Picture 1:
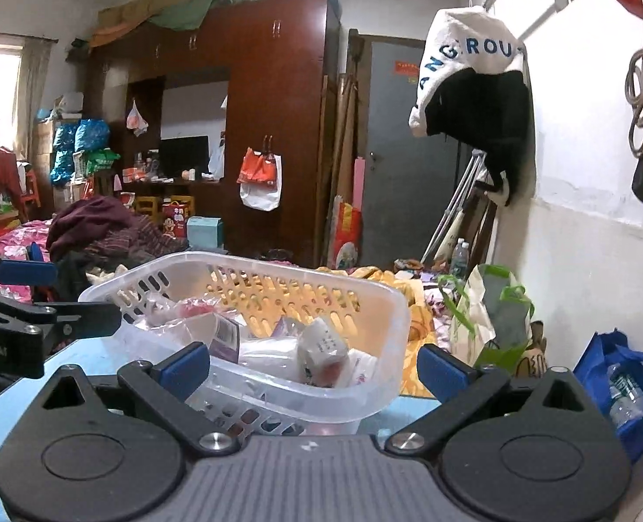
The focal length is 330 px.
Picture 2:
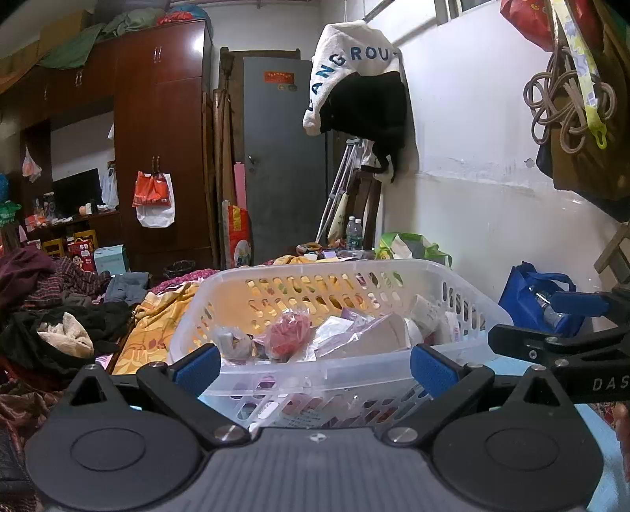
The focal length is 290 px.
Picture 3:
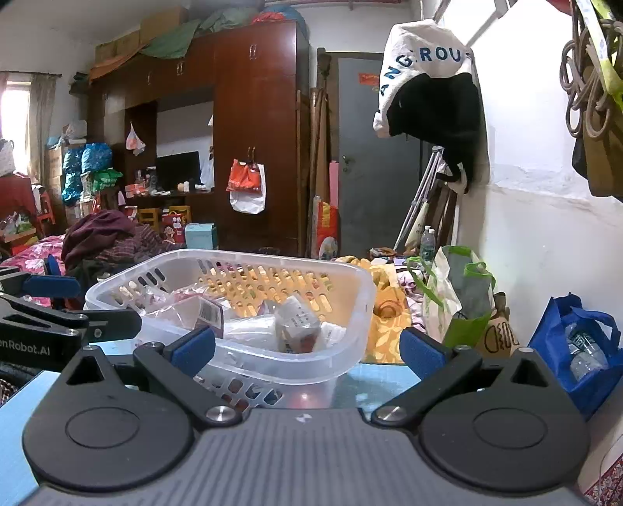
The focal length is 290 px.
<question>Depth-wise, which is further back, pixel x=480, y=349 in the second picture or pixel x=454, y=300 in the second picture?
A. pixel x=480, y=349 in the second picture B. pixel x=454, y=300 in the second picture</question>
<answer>B</answer>
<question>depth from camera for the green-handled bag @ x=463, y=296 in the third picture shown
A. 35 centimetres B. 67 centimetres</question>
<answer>B</answer>
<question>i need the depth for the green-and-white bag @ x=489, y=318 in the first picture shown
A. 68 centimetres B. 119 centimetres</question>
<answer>A</answer>
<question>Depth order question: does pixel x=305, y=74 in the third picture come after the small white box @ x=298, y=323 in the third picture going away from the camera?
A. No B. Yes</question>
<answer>B</answer>
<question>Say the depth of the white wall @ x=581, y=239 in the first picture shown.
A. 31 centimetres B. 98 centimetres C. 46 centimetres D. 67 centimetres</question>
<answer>D</answer>
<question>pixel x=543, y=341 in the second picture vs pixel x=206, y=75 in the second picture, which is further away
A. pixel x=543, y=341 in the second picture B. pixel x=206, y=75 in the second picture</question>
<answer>B</answer>
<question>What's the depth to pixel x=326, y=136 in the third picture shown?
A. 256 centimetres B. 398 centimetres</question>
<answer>A</answer>
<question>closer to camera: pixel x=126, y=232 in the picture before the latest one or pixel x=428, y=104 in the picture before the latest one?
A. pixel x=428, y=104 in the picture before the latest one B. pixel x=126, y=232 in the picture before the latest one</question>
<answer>A</answer>
